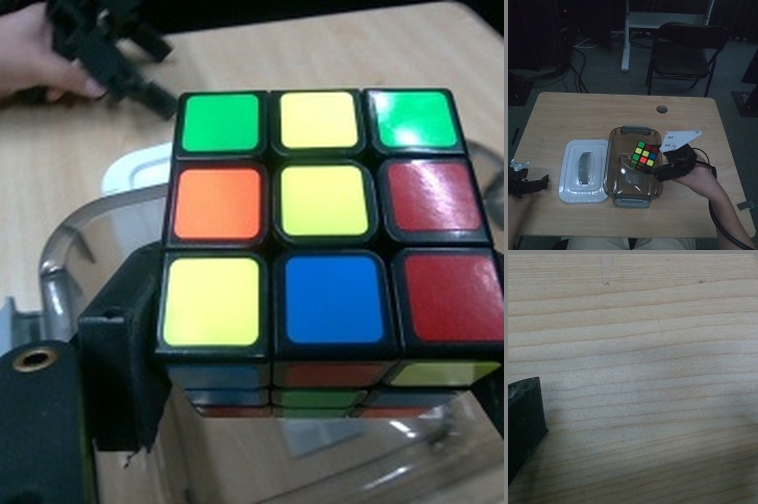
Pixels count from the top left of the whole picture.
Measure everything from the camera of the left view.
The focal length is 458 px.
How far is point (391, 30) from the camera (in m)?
0.57
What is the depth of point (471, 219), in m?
0.08
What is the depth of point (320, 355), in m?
0.07
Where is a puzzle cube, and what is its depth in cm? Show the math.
Pixel: (326, 225)
Endpoints: (164, 253), (492, 253)
Apparent span = 492 - 164 = 328 px
Physical span: about 5.5 cm
Depth = focal length * physical span / apparent span = 458 * 5.5 / 328 = 7.7 cm
